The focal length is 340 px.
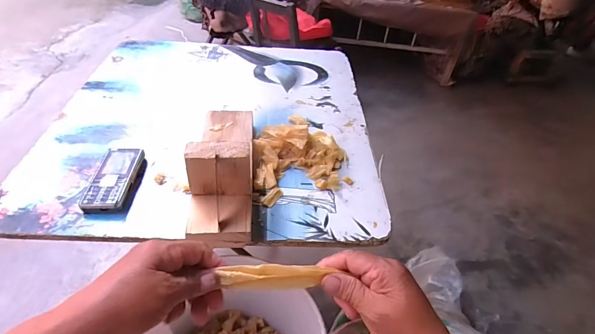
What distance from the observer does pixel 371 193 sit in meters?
0.539

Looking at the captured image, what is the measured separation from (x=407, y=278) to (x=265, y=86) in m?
0.566

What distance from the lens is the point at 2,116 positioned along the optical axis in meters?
1.462

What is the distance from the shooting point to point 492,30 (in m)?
1.564

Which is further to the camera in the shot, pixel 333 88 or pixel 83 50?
pixel 83 50

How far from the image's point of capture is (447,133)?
1565 mm

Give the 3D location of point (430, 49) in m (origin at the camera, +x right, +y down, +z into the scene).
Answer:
(0.708, -0.630, 1.796)

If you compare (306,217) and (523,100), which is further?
(523,100)

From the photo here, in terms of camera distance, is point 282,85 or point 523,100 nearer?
point 282,85

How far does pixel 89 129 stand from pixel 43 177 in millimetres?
126

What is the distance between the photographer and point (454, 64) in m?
1.724

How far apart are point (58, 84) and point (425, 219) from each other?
1.779 metres

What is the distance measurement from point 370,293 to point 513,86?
188.1 centimetres

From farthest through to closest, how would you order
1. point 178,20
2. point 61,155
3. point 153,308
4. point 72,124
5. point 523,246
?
point 178,20, point 523,246, point 72,124, point 61,155, point 153,308

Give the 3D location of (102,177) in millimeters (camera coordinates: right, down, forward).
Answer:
(-291, 15, 503)

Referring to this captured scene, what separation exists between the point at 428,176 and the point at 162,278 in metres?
1.178

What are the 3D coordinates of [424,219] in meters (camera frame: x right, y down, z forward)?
(0.437, 0.182, 1.160)

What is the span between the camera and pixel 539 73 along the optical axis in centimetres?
172.1

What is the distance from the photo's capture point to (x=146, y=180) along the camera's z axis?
53.5 cm

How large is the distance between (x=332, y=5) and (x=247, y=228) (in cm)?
146.1

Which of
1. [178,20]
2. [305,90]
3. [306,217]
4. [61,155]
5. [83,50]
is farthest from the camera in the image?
[178,20]

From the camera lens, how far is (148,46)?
2.799 ft

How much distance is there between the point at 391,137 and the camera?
172.0 centimetres
